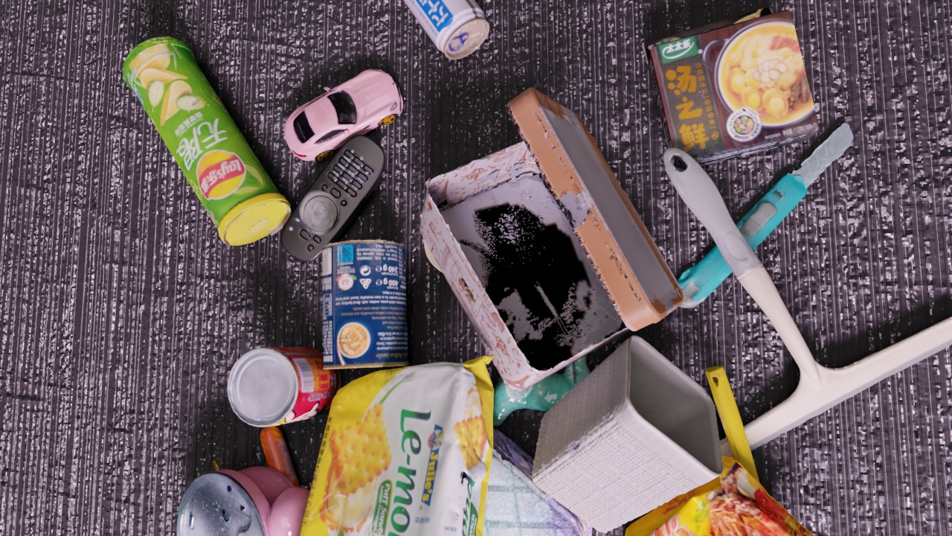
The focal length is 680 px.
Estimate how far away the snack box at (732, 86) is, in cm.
57.4
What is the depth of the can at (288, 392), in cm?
60.7
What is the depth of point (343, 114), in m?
0.64
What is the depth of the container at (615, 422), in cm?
51.8
